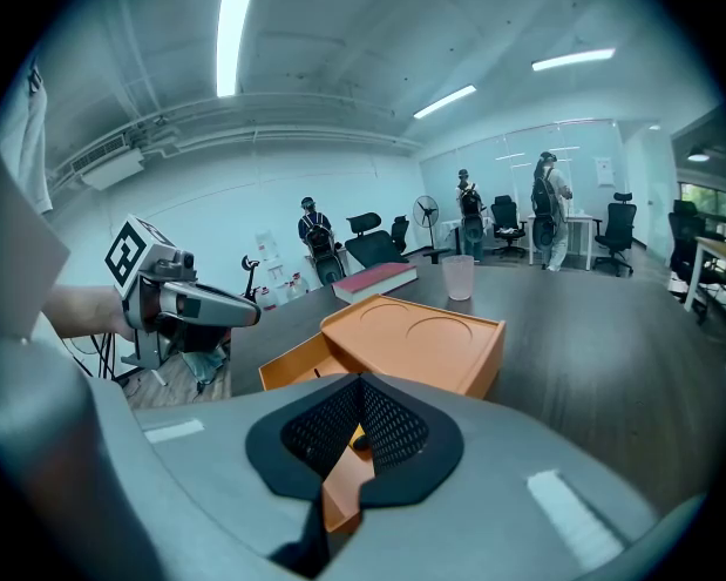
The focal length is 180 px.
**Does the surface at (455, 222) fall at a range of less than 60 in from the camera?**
No

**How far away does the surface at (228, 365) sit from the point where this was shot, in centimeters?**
161.1 cm

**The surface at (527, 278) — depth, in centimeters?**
40.4 cm

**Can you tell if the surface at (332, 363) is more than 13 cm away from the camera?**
Yes

